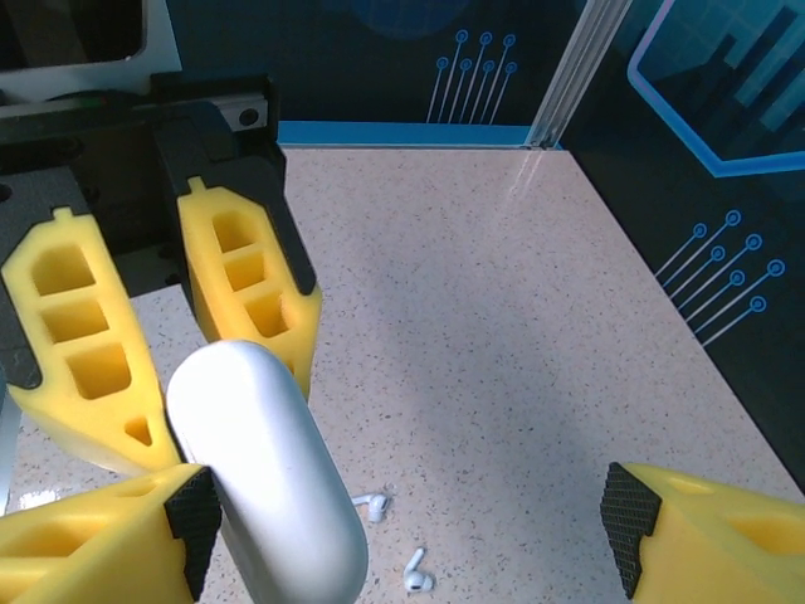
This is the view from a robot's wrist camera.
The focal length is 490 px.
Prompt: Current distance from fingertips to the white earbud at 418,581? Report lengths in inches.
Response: 12.8 in

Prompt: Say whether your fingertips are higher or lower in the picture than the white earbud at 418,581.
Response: higher

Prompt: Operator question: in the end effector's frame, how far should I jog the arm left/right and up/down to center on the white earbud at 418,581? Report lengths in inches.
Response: 0.3 in right; 10.9 in down

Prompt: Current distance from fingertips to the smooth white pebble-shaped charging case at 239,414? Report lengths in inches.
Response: 1.4 in

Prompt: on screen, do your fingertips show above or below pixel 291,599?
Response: above

